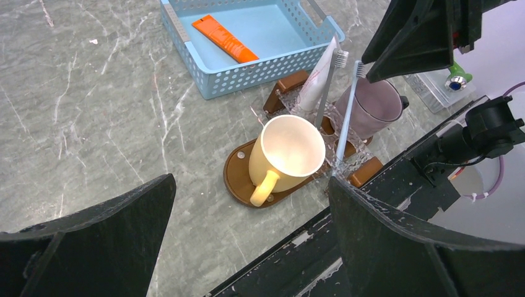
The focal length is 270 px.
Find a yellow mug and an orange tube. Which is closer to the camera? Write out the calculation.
Yellow mug: pixel (286, 158), depth ≈ 39.1 cm
Orange tube: pixel (207, 25), depth ≈ 51.1 cm
Comparison: 39.1 < 51.1
Closer: yellow mug
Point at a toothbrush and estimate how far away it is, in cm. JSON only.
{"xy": [358, 73], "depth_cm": 34.9}
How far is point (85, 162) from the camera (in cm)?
36.1
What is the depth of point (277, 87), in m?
0.399
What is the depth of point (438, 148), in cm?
54.2
